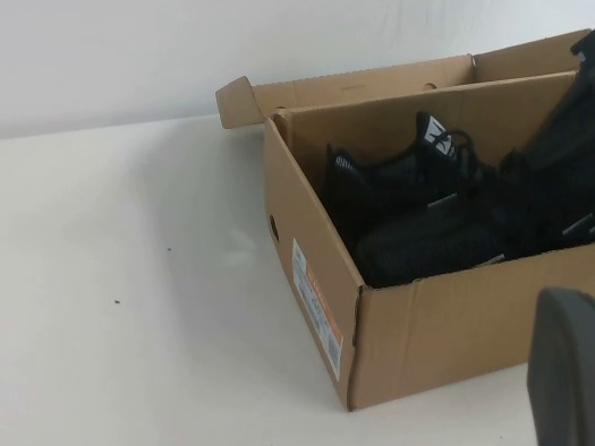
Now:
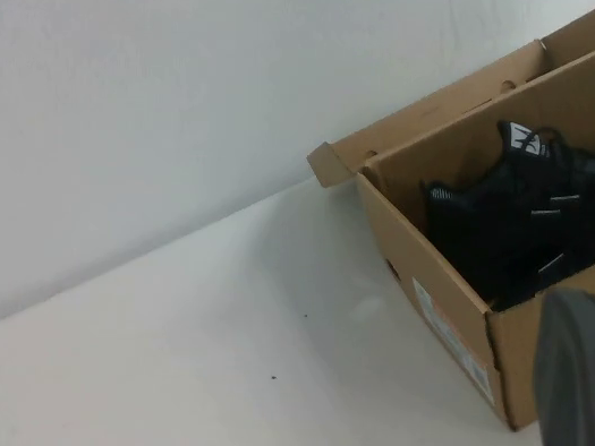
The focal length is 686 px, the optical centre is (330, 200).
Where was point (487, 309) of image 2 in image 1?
[363, 283]
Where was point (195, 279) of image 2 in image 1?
[59, 180]
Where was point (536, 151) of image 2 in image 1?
[445, 150]
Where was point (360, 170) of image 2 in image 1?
[272, 116]
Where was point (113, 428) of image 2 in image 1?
out of view
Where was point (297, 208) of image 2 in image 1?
[190, 141]
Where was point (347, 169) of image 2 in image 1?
[259, 111]
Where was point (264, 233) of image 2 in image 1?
[148, 156]
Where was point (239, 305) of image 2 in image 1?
[101, 219]
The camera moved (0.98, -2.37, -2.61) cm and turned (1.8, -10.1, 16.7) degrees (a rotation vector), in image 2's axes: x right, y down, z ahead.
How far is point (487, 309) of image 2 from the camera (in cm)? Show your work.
Same point in image 1: (363, 283)
Lens distortion: small
With the camera's turn undone = (363, 283) rotated by (-1.8, 10.1, -16.7) degrees = (512, 276)
Disparity in y = 276 - 309 = -33 px
Pixels from centre = 276 - 200 = 76 px
Depth = (focal length * move down - pixels from centre * move ahead) / disparity = (686 * (-2.37) - 76 * (-2.61)) / (-33) = (-1625.82 - (-198.36)) / (-33) = -1427.46 / (-33) = 43.3 cm
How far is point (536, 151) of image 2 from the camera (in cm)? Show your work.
Same point in image 1: (445, 150)
Lens distortion: small
With the camera's turn undone = (445, 150) rotated by (-1.8, 10.1, -16.7) degrees = (555, 119)
Disparity in y = 119 - 151 = -32 px
Pixels from centre = 119 - 200 = -81 px
Depth = (focal length * move down - pixels from centre * move ahead) / disparity = (686 * (-2.37) - (-81) * (-2.61)) / (-32) = (-1625.82 - 211.41) / (-32) = -1837.23 / (-32) = 57.4 cm
